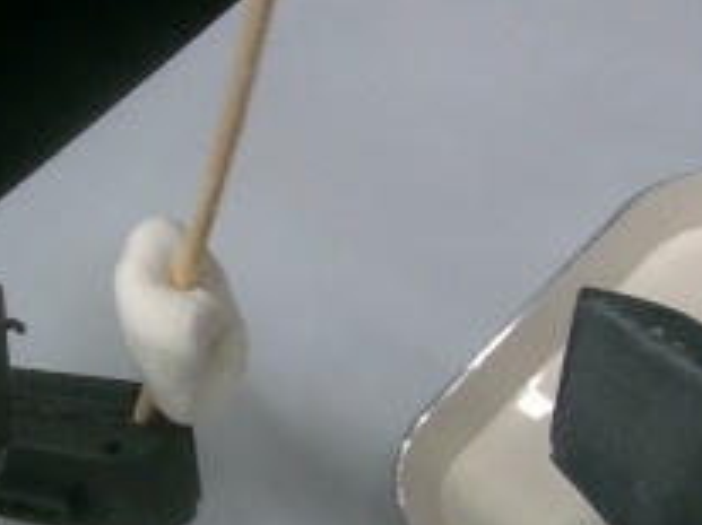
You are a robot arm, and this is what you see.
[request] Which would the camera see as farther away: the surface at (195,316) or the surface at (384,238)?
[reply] The surface at (384,238).
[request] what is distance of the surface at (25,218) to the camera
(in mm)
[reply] 410 millimetres.
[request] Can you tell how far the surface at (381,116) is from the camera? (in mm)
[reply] 356 millimetres.
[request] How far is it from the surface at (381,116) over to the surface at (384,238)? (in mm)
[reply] 81 millimetres.
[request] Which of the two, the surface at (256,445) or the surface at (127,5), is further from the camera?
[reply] The surface at (127,5).
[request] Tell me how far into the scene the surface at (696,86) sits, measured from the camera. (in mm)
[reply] 301 millimetres.
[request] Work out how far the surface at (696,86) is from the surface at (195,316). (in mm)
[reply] 257 millimetres.
